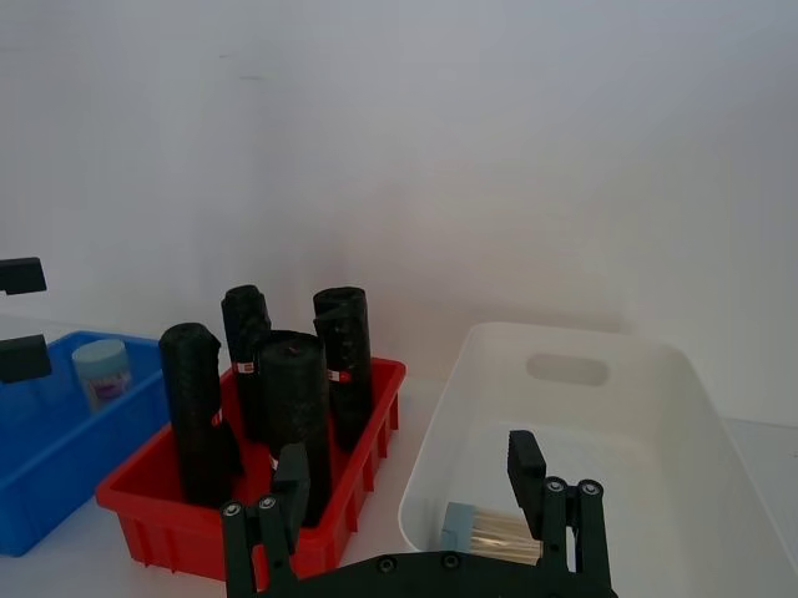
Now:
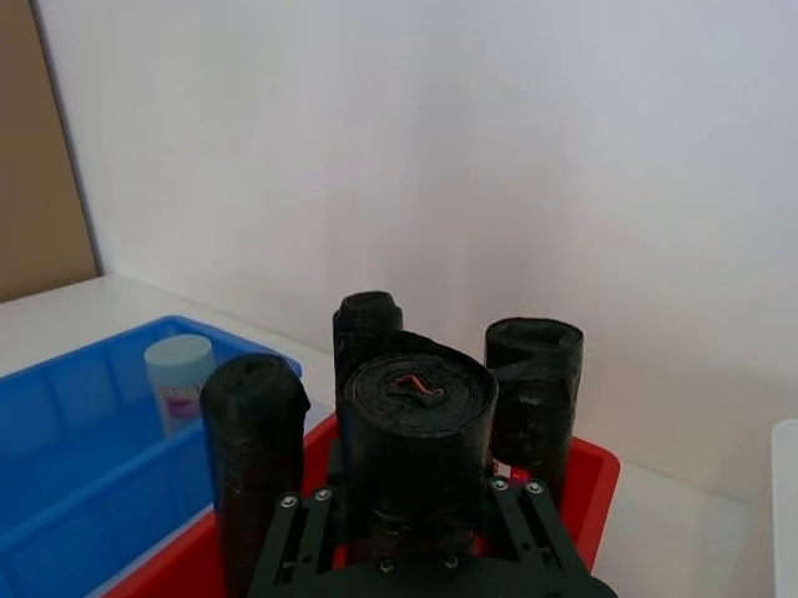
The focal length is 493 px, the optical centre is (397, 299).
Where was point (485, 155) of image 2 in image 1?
[307, 190]
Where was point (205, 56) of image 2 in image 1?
[72, 119]
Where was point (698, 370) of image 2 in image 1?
[451, 310]
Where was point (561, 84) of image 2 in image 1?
[346, 145]
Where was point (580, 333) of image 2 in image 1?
[362, 291]
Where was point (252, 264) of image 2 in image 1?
[134, 284]
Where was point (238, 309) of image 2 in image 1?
[124, 323]
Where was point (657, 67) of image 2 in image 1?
[397, 137]
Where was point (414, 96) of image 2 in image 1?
[253, 152]
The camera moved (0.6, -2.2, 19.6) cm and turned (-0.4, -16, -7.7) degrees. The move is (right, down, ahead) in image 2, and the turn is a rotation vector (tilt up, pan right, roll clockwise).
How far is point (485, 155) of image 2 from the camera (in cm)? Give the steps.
In image 1: (307, 190)
Lens distortion: small
Without the rotation = (307, 190) rotated by (0.4, 16, 7.7) degrees = (461, 185)
Disparity in y = 185 - 155 = 30 px
Pixels from centre = 185 - 299 = -114 px
Depth = (focal length · move down - pixels from centre · move ahead) / disparity = (493 · (-2.2) - (-114) · 19.6) / 30 = (-1084.6 - (-2234.4)) / 30 = 1149.8 / 30 = 38.3 cm
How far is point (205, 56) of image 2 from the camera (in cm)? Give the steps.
In image 1: (72, 119)
Lens distortion: small
Without the rotation = (72, 119) rotated by (0.4, 16, 7.7) degrees = (264, 108)
Disparity in x = 264 - 205 = 59 px
Pixels from centre = 264 - 397 = -133 px
Depth = (focal length · move right - pixels from centre · move ahead) / disparity = (493 · 0.6 - (-133) · 19.6) / 59 = (295.8 - (-2606.8)) / 59 = 2902.6 / 59 = 49.2 cm
